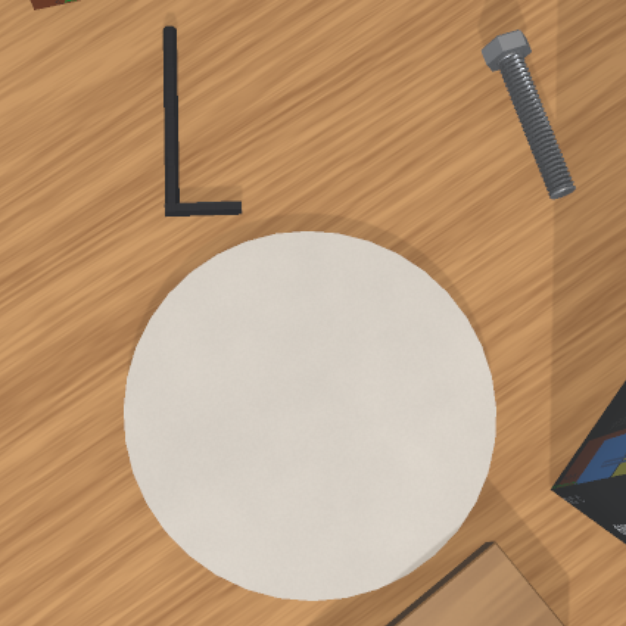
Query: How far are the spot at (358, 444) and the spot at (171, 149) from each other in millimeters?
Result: Approx. 102 mm.
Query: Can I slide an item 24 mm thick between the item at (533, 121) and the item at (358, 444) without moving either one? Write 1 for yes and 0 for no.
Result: 1
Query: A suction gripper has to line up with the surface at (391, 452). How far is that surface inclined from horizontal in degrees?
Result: Approx. 0 degrees.
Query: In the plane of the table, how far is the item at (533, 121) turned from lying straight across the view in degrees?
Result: Approx. 72 degrees.
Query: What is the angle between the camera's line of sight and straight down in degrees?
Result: Approx. 14 degrees.
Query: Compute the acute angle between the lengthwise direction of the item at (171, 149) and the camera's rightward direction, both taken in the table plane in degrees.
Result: Approx. 88 degrees.
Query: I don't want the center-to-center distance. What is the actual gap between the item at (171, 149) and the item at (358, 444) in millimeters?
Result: Approx. 9 mm.
